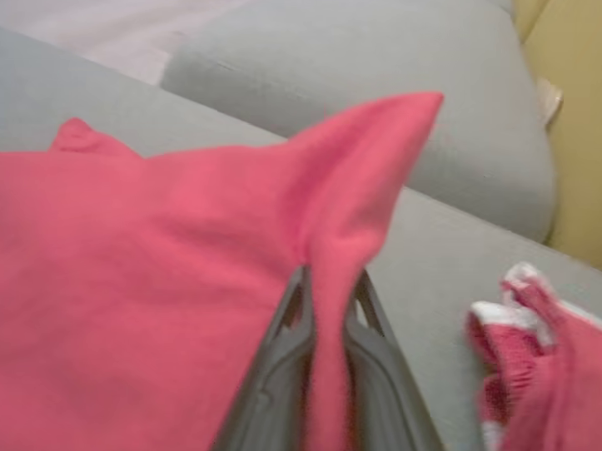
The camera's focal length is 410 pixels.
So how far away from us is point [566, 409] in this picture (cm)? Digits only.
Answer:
14.6
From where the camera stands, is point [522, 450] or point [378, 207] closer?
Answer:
point [378, 207]
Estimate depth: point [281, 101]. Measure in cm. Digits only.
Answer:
51.8
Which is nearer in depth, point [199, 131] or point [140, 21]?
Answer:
point [199, 131]
